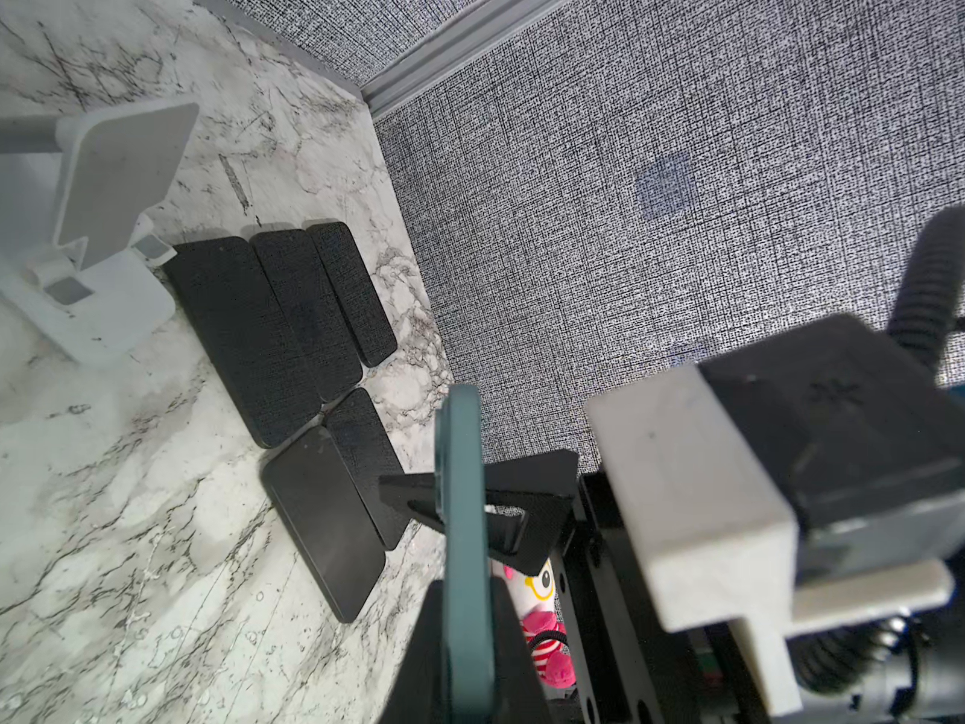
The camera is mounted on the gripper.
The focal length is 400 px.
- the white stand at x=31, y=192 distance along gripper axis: 0.16 meters.
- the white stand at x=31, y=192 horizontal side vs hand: Left.
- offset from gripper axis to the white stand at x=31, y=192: 0.22 meters to the left and 0.07 meters up.
